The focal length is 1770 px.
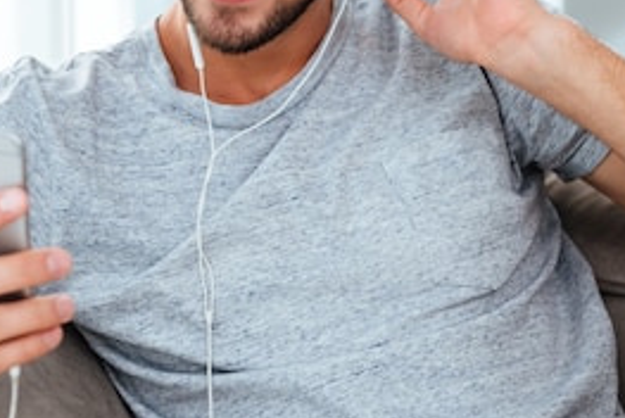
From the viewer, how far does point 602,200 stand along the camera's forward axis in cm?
191

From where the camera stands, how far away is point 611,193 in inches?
71.4

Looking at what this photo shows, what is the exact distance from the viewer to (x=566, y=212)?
189cm

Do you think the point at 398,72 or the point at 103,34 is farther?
the point at 103,34

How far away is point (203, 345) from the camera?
157cm

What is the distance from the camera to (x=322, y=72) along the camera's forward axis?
170cm

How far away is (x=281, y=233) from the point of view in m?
1.60

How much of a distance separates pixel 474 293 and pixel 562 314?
0.14m

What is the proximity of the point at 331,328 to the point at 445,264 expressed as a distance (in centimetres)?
12

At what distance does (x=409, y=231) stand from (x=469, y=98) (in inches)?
7.2

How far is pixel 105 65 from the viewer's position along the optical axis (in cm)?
169

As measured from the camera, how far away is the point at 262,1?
5.46 ft

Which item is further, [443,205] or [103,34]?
[103,34]

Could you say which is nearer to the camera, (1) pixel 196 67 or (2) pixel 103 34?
(1) pixel 196 67

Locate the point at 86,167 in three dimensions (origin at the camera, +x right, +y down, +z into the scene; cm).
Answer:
(-20, -4, 160)

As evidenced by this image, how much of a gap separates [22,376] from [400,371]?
0.33 metres

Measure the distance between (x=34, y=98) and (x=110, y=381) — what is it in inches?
10.7

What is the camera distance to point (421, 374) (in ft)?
5.16

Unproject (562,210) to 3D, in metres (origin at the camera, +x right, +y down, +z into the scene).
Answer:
(0.27, 0.00, 1.90)

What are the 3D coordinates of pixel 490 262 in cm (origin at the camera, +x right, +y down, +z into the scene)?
(16, 5, 163)

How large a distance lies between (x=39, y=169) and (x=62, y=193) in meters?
0.03
